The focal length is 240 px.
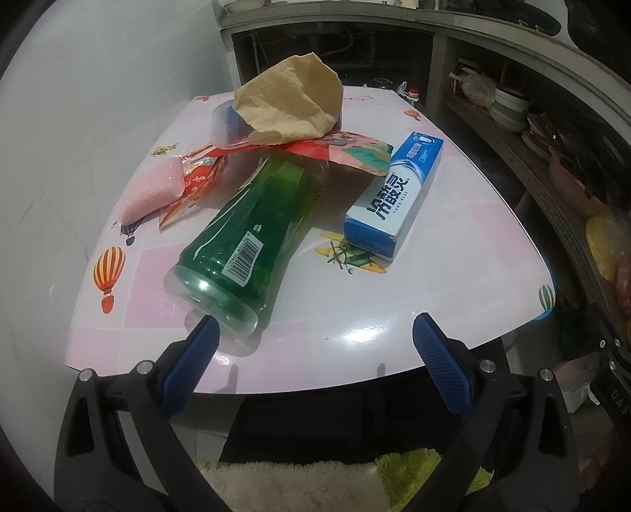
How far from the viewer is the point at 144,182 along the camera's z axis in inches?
10.04

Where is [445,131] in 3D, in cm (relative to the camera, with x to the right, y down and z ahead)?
(65.4, -60.9, 100.7)

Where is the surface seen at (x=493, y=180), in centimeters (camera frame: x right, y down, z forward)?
(87.5, -34.6, 94.0)

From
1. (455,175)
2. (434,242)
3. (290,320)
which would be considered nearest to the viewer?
(290,320)

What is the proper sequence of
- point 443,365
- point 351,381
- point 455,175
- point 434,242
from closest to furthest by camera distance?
1. point 443,365
2. point 351,381
3. point 434,242
4. point 455,175

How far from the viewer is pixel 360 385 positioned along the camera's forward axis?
0.525 feet

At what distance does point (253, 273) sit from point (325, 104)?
7.22 inches

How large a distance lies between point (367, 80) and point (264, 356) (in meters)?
1.553

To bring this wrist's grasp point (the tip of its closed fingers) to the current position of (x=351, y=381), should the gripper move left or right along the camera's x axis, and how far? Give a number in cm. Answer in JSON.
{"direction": "right", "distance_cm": 2.3}

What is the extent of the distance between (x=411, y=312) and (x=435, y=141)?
23.3cm

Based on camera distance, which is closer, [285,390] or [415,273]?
[285,390]

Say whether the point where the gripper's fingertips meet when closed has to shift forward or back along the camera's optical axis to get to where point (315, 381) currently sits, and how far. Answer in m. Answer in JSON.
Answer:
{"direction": "forward", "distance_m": 0.023}

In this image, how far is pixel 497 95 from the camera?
1.874 ft

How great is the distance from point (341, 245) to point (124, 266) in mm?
256

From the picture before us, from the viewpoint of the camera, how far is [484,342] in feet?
0.506

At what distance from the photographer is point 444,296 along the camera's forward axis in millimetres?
182

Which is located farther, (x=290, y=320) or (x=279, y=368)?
(x=290, y=320)

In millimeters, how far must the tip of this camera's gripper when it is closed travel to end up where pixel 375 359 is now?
66

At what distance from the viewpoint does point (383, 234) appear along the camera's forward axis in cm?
18.9

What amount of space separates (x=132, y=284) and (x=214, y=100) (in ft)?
1.798

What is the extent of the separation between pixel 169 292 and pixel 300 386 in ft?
0.360

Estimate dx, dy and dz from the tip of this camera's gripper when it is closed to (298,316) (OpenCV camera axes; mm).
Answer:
(-15, 18, 55)

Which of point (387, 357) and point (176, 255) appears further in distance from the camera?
point (176, 255)

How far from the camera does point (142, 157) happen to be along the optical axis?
39.7 cm

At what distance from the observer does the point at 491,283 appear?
184 millimetres

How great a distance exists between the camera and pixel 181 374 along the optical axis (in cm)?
6.7

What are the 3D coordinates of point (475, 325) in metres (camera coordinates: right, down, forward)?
(0.131, 0.063, 0.164)
